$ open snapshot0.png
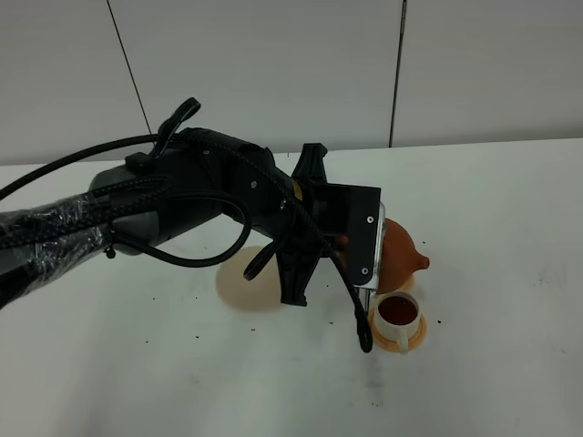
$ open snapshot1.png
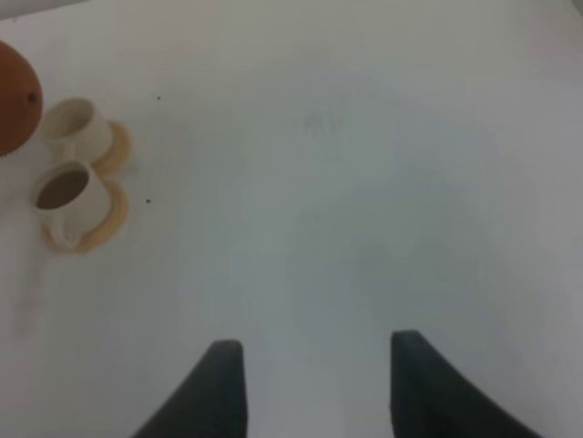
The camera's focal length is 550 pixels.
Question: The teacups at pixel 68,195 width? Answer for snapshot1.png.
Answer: 5.7 cm.

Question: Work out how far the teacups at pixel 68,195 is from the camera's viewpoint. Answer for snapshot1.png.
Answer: 47.6 cm.

